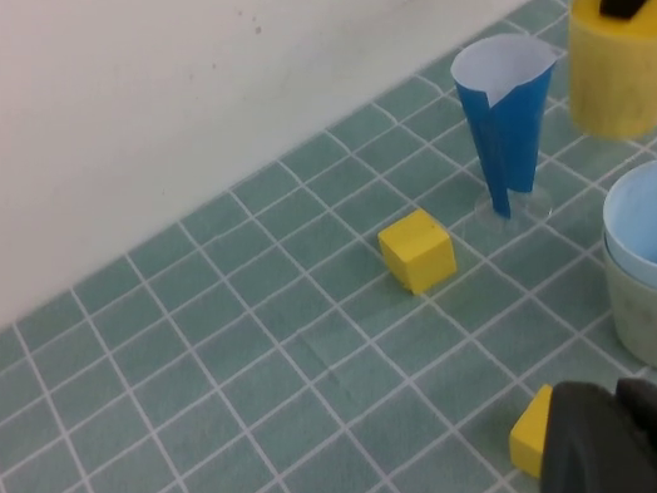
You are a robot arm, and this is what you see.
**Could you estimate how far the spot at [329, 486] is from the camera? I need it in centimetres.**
45.2 cm

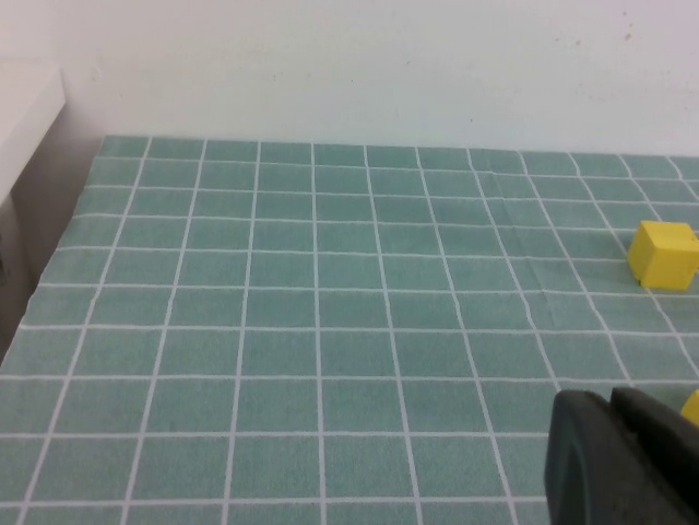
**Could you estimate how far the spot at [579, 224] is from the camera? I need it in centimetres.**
57.6 cm

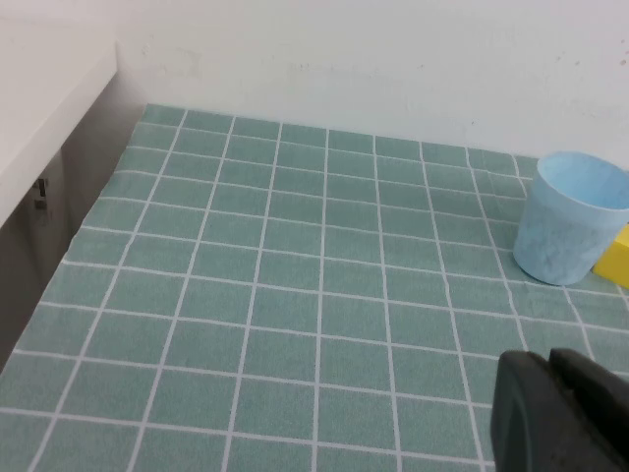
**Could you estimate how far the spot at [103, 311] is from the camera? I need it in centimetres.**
40.8 cm

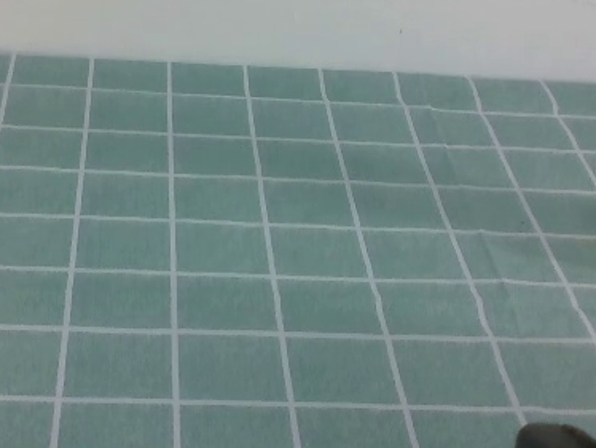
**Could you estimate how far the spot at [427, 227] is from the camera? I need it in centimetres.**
53.9 cm

